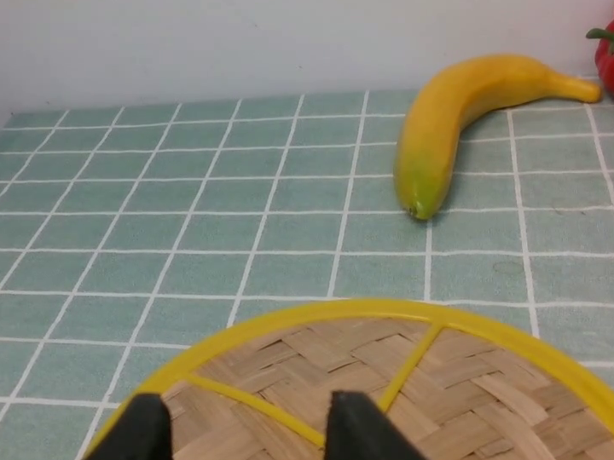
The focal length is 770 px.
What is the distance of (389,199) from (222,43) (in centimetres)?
18.4

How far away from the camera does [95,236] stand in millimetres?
434

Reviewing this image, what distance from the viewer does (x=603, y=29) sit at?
50.8 centimetres

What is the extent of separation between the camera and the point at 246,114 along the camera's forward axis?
1.760ft

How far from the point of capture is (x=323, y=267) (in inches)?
15.45

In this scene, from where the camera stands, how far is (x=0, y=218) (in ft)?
1.507

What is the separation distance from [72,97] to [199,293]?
26.2 centimetres

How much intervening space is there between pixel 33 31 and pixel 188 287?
0.873 feet

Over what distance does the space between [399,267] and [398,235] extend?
0.089 ft

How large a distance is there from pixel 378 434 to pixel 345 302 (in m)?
0.249

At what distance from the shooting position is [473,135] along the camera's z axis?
1.585ft

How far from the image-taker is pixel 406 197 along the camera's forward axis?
41.4 cm

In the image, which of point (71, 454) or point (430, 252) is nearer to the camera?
point (71, 454)

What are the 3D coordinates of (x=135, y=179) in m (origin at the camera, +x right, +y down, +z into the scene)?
(-0.109, -0.032, 0.483)

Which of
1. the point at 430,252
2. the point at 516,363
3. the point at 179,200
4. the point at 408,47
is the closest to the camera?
the point at 516,363

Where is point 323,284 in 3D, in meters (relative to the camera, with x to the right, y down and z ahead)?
(0.008, 0.027, 0.382)

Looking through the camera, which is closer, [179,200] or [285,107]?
[179,200]

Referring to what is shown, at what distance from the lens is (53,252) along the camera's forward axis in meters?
0.426

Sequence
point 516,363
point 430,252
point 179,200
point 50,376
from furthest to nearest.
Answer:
point 179,200 → point 430,252 → point 50,376 → point 516,363

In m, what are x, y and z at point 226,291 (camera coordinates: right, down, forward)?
(-0.040, 0.031, 0.384)

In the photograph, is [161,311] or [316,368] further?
[161,311]

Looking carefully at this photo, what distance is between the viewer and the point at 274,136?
0.508m

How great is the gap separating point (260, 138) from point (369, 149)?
7.4 cm
